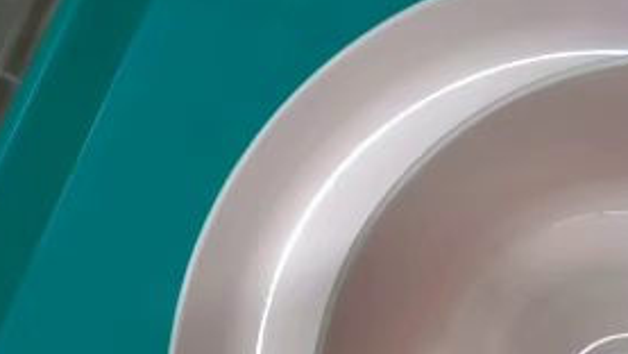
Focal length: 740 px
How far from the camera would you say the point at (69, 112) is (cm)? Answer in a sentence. Seen from the camera, the point at (69, 112) lies at a depth of 20.6cm.
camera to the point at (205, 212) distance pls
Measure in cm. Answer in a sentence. Judging by eye, the point at (205, 212) is 19.7cm from the camera.
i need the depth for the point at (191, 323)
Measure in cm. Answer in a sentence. The point at (191, 323) appears at a camera distance of 16.5cm.
